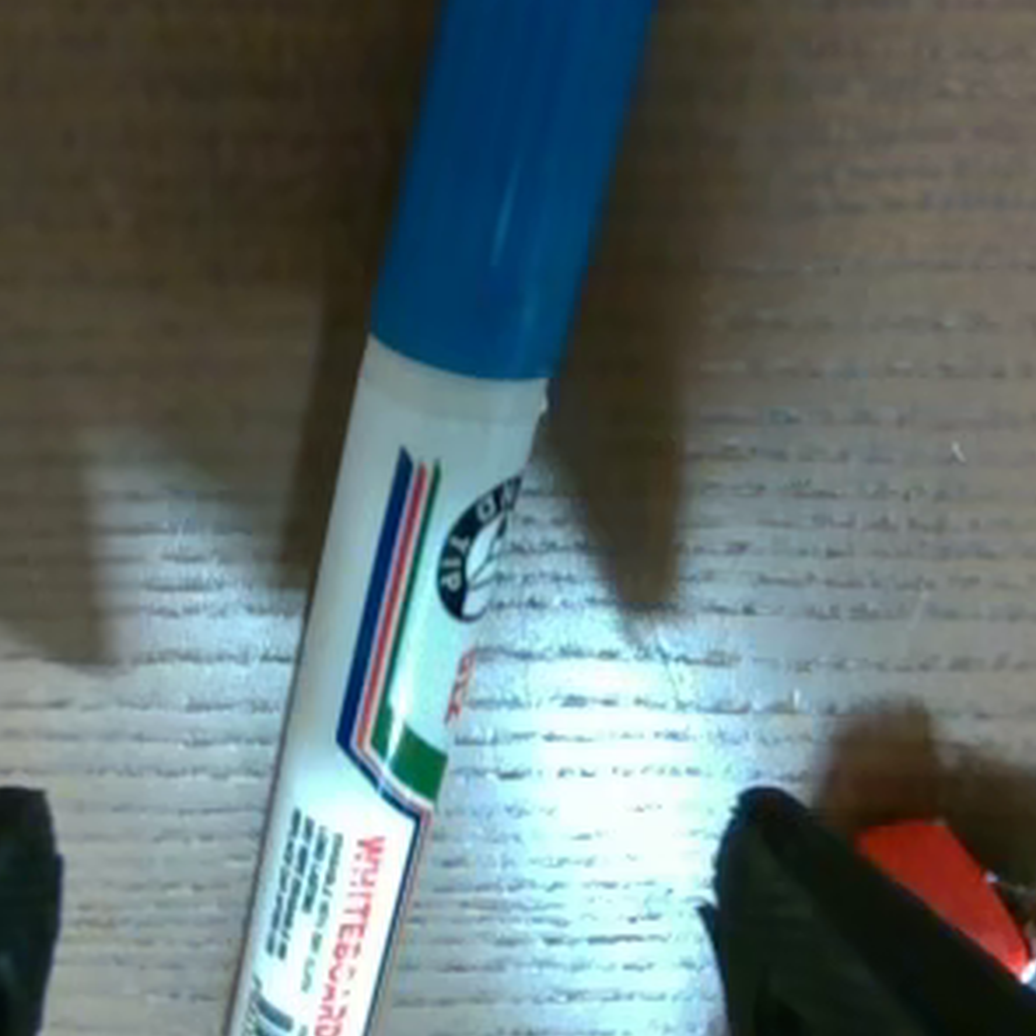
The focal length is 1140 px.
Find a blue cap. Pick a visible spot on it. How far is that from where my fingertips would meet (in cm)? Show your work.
Where the fingertips would meet: pixel (363, 851), depth ≈ 9.5 cm
Blue cap: pixel (530, 117), depth ≈ 7.9 cm
Ahead = object depth - fingertip depth = 7.9 - 9.5 = -1.6 cm
Right of the fingertips ≈ 1.2 cm
Down from the fingertips ≈ -5.7 cm
Straight-line distance = √(ahead² + right² + down²) = √((-1.6)² + 1.2² + (-5.7)²) = 6.0 cm
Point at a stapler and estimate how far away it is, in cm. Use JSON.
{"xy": [1030, 922], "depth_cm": 11.0}
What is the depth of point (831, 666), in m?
0.112
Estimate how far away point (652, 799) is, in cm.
11.9
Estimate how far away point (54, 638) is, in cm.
11.2
